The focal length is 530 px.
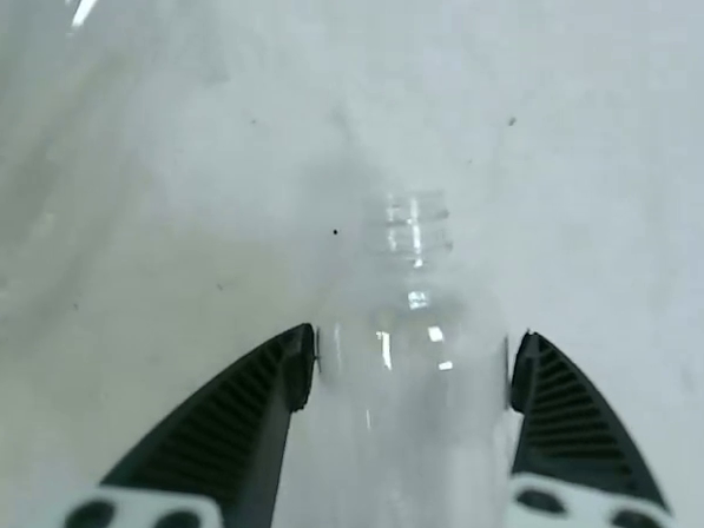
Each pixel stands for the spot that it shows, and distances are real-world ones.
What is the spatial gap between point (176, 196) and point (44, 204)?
1.29 inches

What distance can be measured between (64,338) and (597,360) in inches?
5.67

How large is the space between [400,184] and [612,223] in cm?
5.7

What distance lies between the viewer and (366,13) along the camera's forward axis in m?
0.126

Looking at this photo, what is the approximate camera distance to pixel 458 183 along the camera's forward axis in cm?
13.6

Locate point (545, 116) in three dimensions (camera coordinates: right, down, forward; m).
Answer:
(0.048, -0.037, 0.133)

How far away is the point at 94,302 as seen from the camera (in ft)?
0.458

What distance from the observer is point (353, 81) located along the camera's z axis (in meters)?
0.129

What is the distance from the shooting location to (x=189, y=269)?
0.455 feet

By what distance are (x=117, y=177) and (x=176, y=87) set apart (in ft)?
0.088

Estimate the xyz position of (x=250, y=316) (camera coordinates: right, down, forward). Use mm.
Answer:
(-27, 14, 142)

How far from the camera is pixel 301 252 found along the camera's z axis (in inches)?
5.47

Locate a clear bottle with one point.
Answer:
(418, 272)

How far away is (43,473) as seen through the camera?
5.82 inches

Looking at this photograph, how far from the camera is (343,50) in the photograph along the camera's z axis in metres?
0.127
